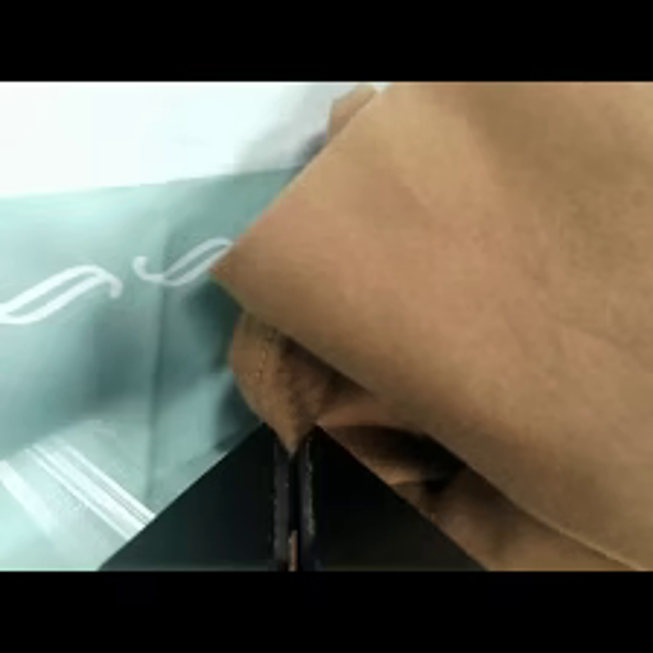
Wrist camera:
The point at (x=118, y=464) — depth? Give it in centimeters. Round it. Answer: 17 cm
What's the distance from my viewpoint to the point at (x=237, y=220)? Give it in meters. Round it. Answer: 0.16 m
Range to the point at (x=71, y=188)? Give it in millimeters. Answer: 125 mm
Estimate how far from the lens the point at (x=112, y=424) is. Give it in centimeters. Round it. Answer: 16 cm
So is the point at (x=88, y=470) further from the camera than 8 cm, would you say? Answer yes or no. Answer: yes
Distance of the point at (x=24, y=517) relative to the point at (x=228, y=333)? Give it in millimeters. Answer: 63 mm
